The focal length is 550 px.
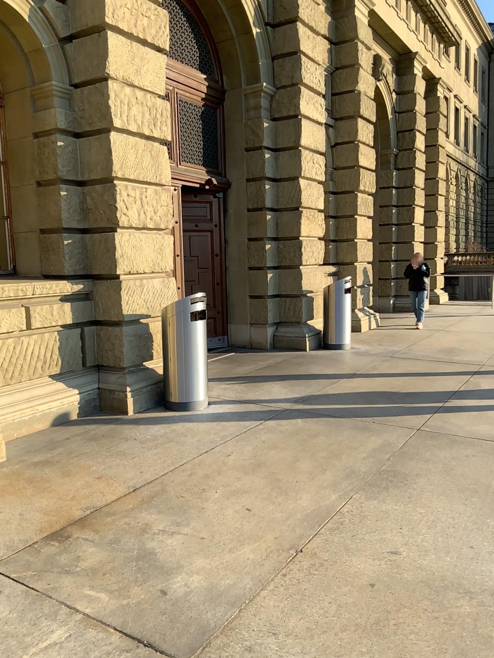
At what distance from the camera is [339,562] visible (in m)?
2.94

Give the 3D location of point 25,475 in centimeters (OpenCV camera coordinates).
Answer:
(-168, 117, 417)

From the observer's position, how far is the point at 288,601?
104 inches

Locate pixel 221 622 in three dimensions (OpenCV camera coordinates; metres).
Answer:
(-0.11, 1.37, 2.50)

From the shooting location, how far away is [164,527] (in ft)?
11.0

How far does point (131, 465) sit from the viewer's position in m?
4.41

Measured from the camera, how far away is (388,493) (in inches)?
148

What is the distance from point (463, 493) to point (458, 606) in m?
1.26

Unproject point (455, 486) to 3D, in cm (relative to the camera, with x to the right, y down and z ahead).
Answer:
(148, 116, 385)

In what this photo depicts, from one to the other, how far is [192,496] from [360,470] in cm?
130

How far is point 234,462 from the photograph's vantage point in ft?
14.5

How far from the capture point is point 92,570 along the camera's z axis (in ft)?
9.54

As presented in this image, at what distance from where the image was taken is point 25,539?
320 centimetres

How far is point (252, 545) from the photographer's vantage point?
314cm

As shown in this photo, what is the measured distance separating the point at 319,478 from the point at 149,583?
166 centimetres
